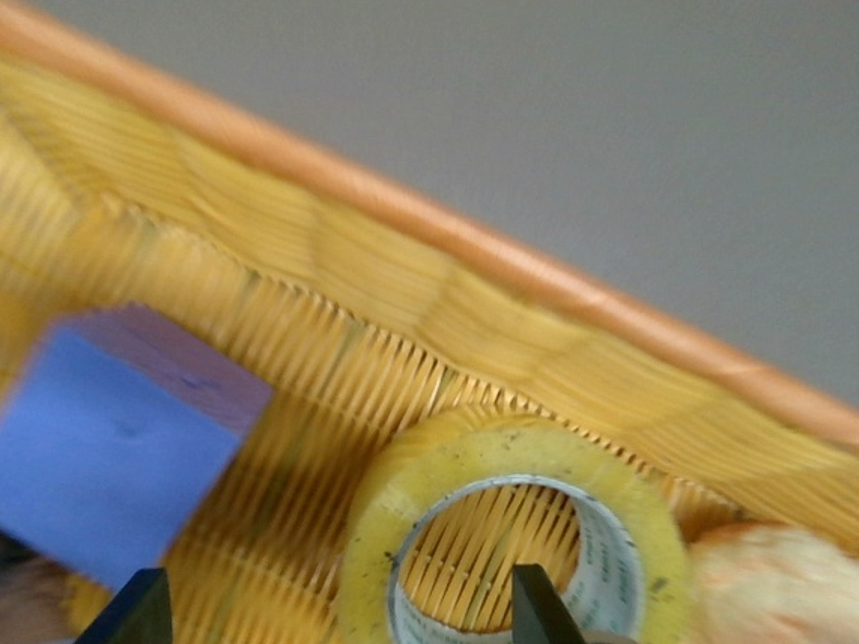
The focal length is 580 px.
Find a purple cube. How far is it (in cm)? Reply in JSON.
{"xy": [107, 437], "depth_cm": 16.3}
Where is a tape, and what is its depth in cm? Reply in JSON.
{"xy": [378, 527], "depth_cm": 17.7}
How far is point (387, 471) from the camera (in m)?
0.18
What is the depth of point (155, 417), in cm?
16.4
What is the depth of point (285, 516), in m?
0.22
